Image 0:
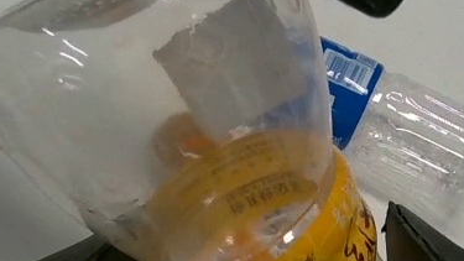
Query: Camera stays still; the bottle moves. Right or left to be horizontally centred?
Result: left
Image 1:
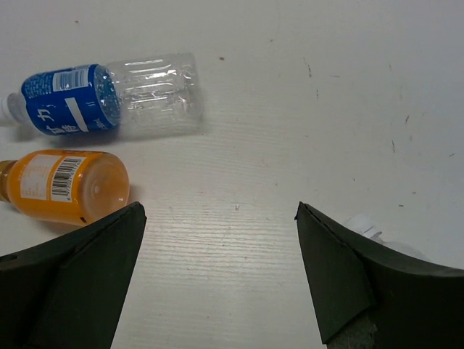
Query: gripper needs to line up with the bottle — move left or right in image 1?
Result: left
